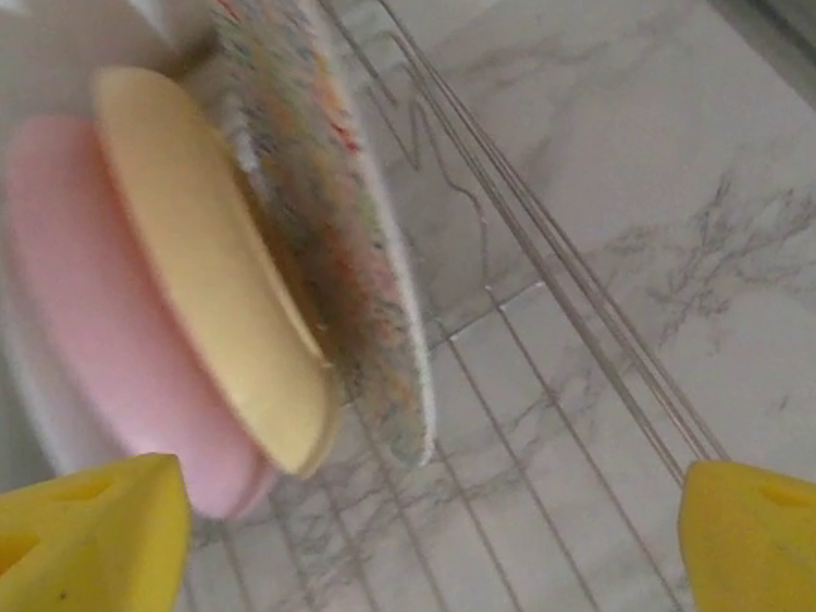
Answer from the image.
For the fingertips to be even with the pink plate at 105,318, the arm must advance 13.1 cm.
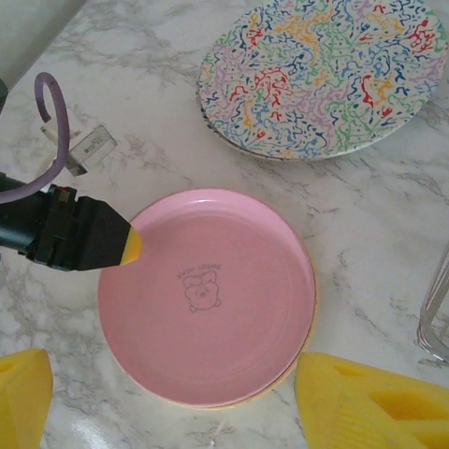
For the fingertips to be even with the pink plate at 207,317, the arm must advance 20.8 cm.
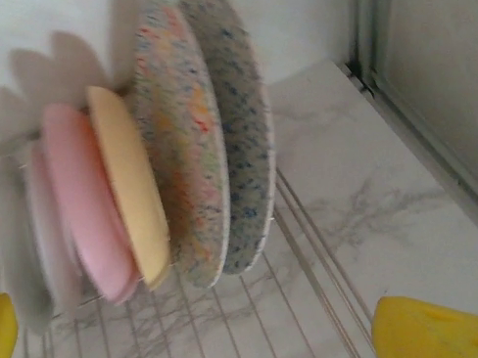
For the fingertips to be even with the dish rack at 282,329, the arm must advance 19.5 cm.
